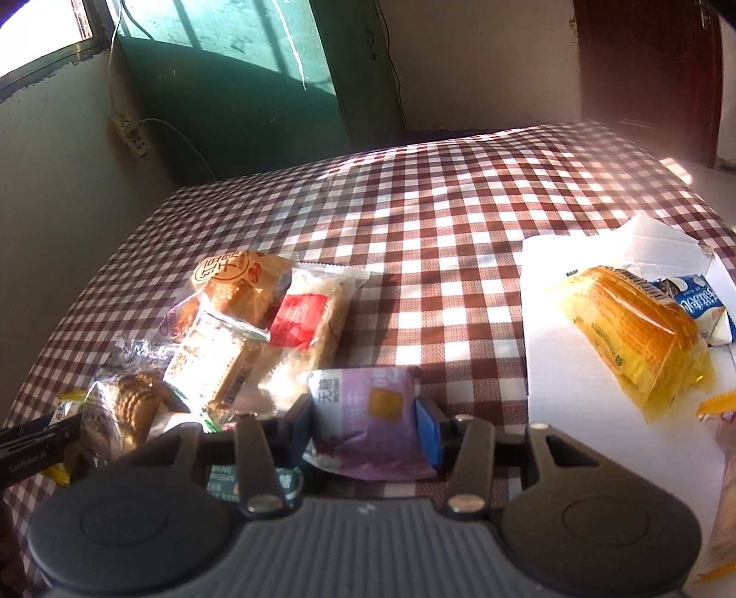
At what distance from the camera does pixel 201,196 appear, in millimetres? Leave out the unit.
553
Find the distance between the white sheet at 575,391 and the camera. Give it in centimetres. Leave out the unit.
15.8
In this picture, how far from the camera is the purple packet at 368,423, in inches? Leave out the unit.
5.0
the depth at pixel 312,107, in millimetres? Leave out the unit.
681
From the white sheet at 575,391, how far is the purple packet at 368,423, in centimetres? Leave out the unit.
11.6
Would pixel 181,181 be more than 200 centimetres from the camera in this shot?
no
